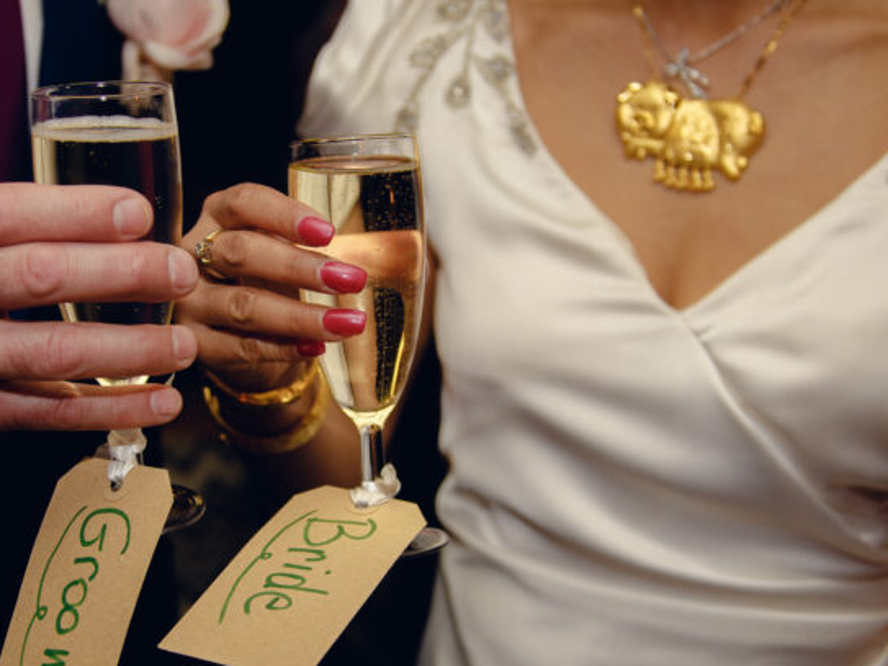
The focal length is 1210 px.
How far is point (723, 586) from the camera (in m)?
0.65
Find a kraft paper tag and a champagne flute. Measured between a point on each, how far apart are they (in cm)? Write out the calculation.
Kraft paper tag: pixel (74, 616), depth ≈ 43.6 cm
Champagne flute: pixel (134, 164), depth ≈ 44.6 cm
Gap in the image plane ≈ 16.6 cm
Depth gap = 44.6 - 43.6 = 1.0 cm
Distance = √(gap in the image plane² + depth gap²) = √(16.6² + 1.0²) = 16.6 cm
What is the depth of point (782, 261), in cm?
63.7
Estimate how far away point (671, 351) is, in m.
0.65
